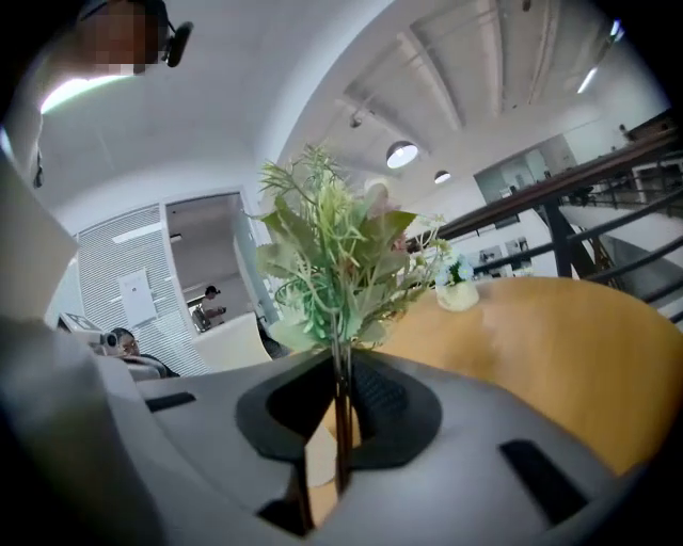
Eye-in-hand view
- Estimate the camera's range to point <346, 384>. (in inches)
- About 4 in.
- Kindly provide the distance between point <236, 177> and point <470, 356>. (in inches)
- About 96 in.
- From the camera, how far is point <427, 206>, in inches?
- About 193 in.
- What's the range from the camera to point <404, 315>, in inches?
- About 21 in.
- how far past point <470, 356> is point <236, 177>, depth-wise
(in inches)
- About 53 in.
